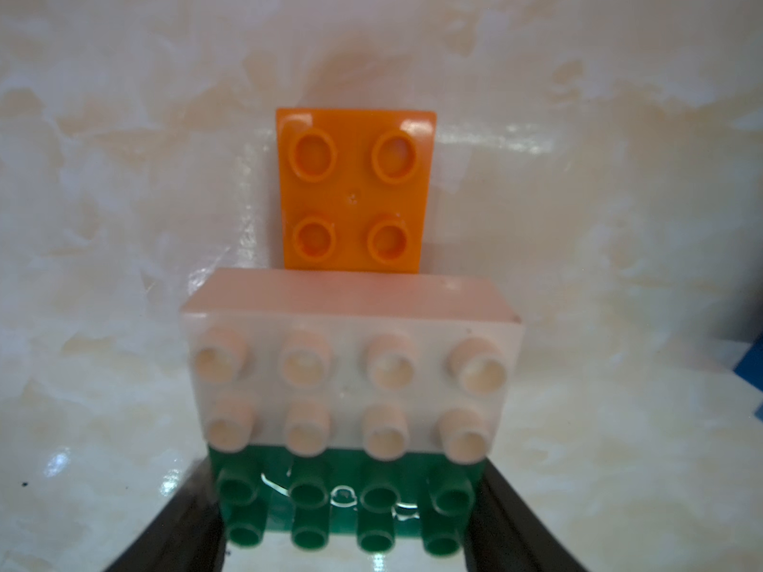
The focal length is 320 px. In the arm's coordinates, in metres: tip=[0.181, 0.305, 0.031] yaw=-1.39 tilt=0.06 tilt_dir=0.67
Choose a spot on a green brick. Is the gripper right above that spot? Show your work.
Green brick: at (387, 507)
Going straight down, the gripper lands at: (340, 461)
Gap right in the image ≈ 0.011 m
Gap up in the image ≈ 0.014 m (measured parallel to the ground, though from here the point appears below the landing spot)
Image right, in the arm's axes = (cos(yaw), sin(yaw)) = (cos(-1.39), sin(-1.39)) = (0.180, -0.984)
Image up, in the arm's axes = (-sin(yaw), cos(yaw)) = (0.984, 0.180)
Move = gap right × image right + gap up × image up = 0.011 × (0.180, -0.984) + 0.014 × (0.984, 0.180) = (0.016, -0.008) m
Goal = tip + move = (0.181, 0.305) + (0.016, -0.008) = (0.197, 0.297) m
Distance to move = √(0.016² + (-0.008)²) = 0.018 m
Lined up (within 0.02 m)? 0.018 < 0.02, so yes
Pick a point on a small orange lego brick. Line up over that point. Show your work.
Small orange lego brick: at (336, 235)
Going straight down, the gripper lands at: (340, 461)
Gap right in the image ≈ -0.001 m
Gap up in the image ≈ 0.064 m
Image right, in the arm's axes = (cos(yaw), sin(yaw)) = (cos(-1.39), sin(-1.39)) = (0.180, -0.984)
Image up, in the arm's axes = (-sin(yaw), cos(yaw)) = (0.984, 0.180)
Move = gap right × image right + gap up × image up = -0.001 × (0.180, -0.984) + 0.064 × (0.984, 0.180) = (0.063, 0.013) m
Goal = tip + move = (0.181, 0.305) + (0.063, 0.013) = (0.244, 0.318) m
Distance to move = √(0.063² + 0.013²) = 0.064 m
Lined up already (within 0.02 m)? 0.064 ≥ 0.02, so no
